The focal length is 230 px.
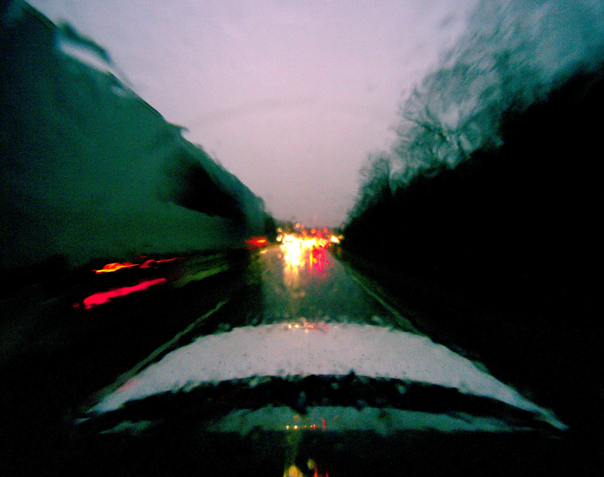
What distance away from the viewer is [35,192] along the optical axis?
2.48m

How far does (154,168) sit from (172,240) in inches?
59.0

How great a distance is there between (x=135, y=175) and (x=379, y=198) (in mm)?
26324

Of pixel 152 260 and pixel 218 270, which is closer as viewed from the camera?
pixel 152 260

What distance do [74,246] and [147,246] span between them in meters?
1.25

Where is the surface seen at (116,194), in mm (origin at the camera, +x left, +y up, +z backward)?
(2940, 652, -3509)

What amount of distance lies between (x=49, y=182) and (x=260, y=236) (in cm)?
1111

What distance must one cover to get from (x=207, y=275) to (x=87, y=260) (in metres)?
3.77

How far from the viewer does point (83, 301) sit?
303cm

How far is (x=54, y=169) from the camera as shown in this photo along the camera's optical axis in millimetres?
2657

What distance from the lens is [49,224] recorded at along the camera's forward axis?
262 centimetres

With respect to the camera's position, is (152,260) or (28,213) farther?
(152,260)

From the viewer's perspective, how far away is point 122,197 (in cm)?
362

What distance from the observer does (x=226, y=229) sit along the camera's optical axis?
8.04 meters

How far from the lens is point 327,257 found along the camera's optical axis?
7297 centimetres

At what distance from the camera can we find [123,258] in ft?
11.9

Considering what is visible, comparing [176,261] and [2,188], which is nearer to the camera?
[2,188]

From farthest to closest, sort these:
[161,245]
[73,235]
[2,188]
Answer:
1. [161,245]
2. [73,235]
3. [2,188]

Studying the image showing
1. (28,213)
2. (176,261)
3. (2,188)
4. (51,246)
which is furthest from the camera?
(176,261)

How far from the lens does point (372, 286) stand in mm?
7429

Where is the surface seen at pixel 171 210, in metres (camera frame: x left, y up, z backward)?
(2.91, 0.57, -4.88)

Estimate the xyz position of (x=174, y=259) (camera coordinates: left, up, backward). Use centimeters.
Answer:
(288, -48, -496)

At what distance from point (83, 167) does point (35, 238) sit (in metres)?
1.05
